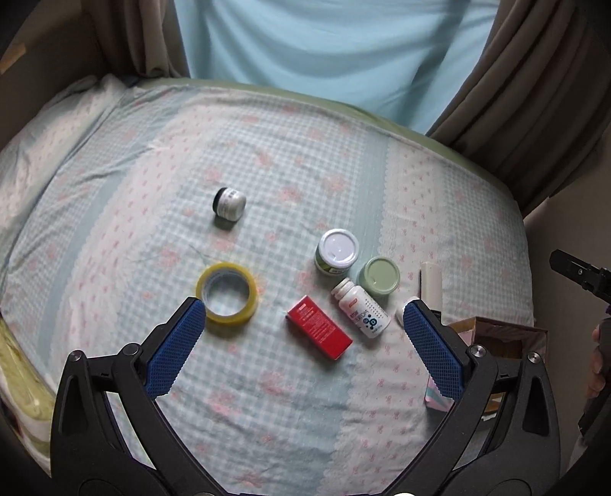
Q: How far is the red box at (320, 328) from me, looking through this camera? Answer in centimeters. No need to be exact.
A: 32
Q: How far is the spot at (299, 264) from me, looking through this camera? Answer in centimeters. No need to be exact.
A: 40
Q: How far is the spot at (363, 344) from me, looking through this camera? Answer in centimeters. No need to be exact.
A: 35
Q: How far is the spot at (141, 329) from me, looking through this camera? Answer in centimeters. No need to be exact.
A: 30
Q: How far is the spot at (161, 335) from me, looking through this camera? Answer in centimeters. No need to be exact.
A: 8
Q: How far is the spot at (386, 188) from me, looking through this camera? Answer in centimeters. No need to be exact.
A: 51
